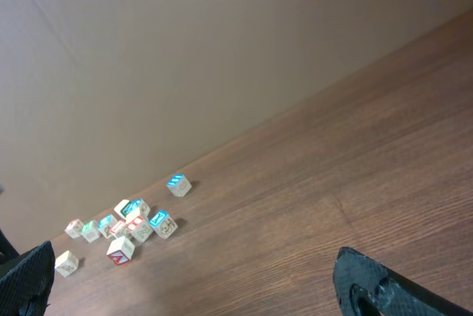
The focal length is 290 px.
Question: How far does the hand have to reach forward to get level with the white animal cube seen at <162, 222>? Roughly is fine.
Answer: roughly 30 cm

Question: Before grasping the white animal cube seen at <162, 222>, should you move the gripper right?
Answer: no

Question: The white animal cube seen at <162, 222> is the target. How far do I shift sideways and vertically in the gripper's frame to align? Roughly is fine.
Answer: 5 cm to the left, 22 cm down

